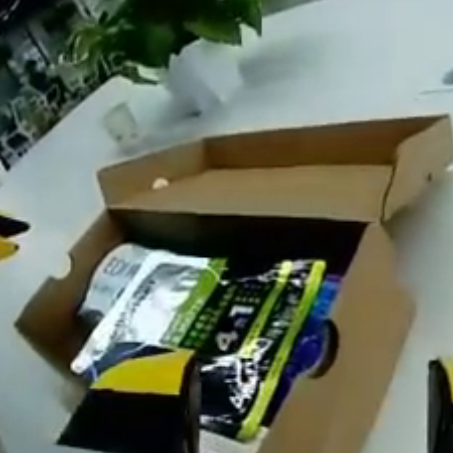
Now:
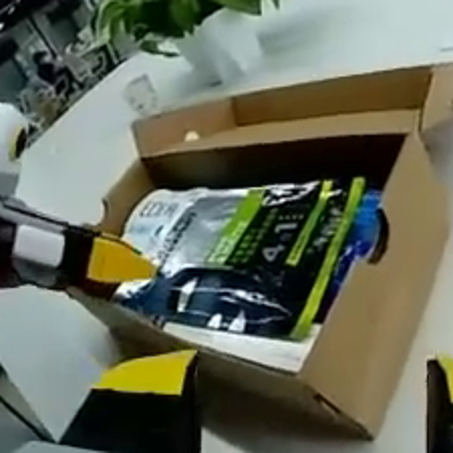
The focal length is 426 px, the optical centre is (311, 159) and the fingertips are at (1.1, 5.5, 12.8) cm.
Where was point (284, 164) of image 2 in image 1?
[246, 234]
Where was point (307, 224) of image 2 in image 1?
[261, 311]
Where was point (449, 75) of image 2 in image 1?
[423, 141]
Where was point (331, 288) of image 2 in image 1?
[281, 388]
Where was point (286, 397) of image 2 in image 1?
out of view
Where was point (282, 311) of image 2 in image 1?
[231, 406]
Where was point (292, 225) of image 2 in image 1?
[248, 309]
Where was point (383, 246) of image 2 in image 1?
[332, 356]
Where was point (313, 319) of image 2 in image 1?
[260, 421]
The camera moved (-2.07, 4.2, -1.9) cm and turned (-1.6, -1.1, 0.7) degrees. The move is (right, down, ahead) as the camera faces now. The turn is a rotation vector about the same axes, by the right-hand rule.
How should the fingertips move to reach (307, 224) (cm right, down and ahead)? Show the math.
In image 1: (261, 311)
Lens distortion: too large to triangulate
Depth ≈ 25.6 cm
Right of the camera = (x − centre x) × depth / focal length = (307 − 311) × 25.6 / 426 = -0.2 cm
Down from the camera = (y − centre y) × depth / focal length = (224 − 159) × 25.6 / 426 = 3.9 cm
From the fingertips = (right, down, depth) − fingertips = (-0.2, 3.9, 25.6) − (1.1, 5.5, 12.8) = (-1.3, -1.6, 12.8) cm
Between the fingers? no
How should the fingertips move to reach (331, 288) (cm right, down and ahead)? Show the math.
In image 1: (281, 388)
Lens distortion: too large to triangulate
Depth ≈ 20.8 cm
Right of the camera ≈ 1.0 cm
Down from the camera ≈ 6.6 cm
From the fingertips = (right, down, depth) − fingertips = (1.0, 6.6, 20.8) − (1.1, 5.5, 12.8) = (-0.1, 1.1, 8.0) cm
Between the fingers? no
